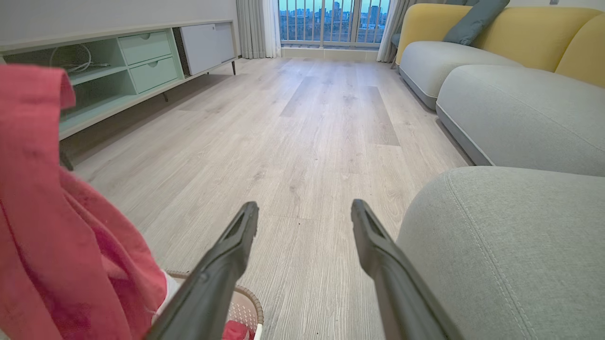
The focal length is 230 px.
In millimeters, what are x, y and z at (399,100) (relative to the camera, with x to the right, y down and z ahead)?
(770, -539, 1844)

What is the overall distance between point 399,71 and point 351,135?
1868mm

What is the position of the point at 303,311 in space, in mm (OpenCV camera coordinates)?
(4, 337, 550)

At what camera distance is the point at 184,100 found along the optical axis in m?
1.82

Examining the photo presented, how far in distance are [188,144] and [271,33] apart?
2.67 m

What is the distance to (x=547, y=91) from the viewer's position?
0.81 metres

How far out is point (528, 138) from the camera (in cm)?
72.0

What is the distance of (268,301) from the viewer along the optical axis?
56.9cm

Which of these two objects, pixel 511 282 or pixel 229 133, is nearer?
pixel 511 282

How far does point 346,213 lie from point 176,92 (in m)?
1.91

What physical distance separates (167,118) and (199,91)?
60.9 cm

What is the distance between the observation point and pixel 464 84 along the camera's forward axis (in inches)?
46.44

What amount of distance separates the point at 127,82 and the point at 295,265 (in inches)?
53.13

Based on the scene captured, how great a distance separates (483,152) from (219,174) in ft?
3.62

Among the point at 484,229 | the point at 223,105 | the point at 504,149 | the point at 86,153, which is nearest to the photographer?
the point at 484,229

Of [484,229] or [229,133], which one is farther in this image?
[229,133]

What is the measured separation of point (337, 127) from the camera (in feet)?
4.68

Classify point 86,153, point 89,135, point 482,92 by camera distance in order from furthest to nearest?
point 89,135
point 86,153
point 482,92

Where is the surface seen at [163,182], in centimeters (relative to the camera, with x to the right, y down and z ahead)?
(-56.6, 5.7, 95.8)

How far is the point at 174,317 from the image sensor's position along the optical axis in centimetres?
6.3

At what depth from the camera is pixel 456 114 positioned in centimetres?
121.2

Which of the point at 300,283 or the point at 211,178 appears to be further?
the point at 211,178

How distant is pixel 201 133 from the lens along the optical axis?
1.34 m
